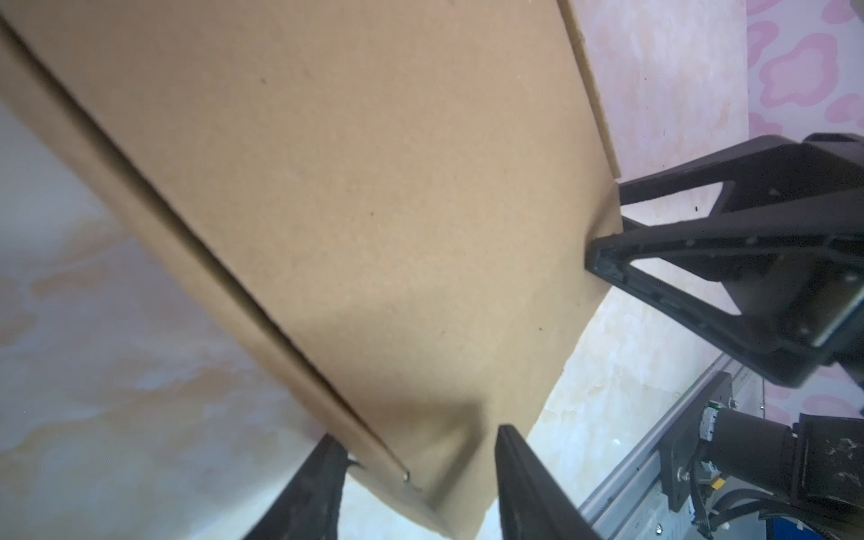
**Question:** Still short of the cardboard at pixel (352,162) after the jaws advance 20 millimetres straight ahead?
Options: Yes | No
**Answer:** No

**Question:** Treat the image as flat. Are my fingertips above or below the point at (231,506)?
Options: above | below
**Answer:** above

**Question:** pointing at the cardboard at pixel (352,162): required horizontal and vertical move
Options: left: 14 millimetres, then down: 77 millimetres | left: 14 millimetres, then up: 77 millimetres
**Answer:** left: 14 millimetres, then up: 77 millimetres

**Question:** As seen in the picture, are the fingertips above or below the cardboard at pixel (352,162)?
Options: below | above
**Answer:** below

